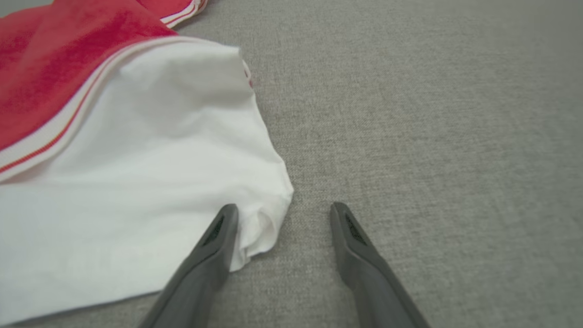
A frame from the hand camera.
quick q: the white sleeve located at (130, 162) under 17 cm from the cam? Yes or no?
yes
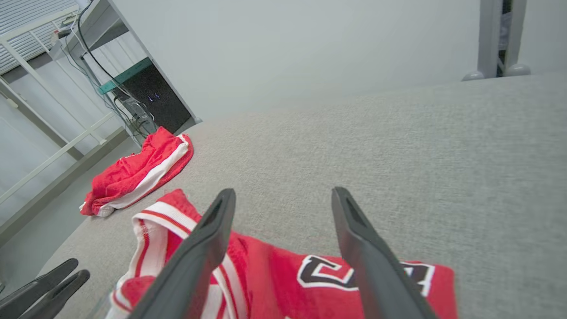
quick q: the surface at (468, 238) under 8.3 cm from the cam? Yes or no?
no
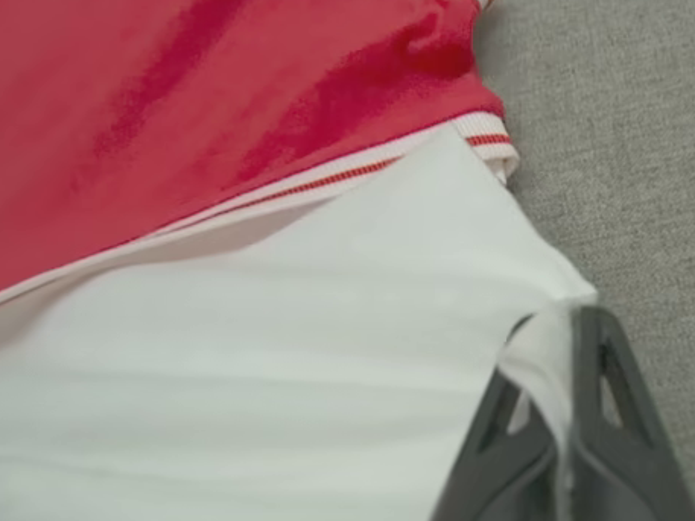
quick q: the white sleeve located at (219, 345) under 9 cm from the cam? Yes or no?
no
